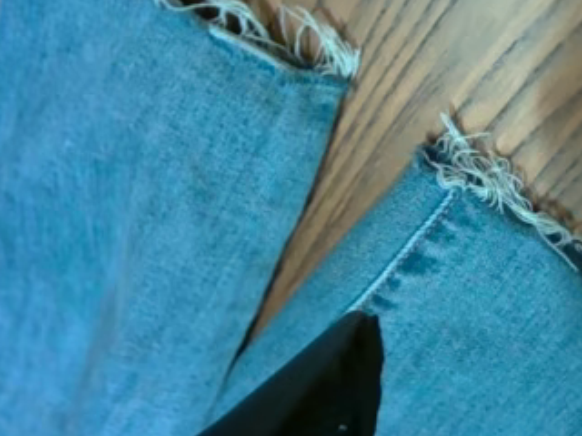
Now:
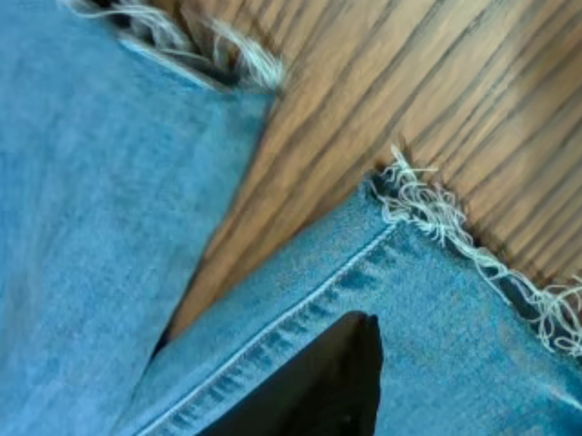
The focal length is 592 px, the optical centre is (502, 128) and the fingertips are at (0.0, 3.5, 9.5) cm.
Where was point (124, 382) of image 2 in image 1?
[200, 402]
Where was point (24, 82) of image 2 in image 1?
[116, 85]
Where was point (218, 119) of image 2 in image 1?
[292, 102]
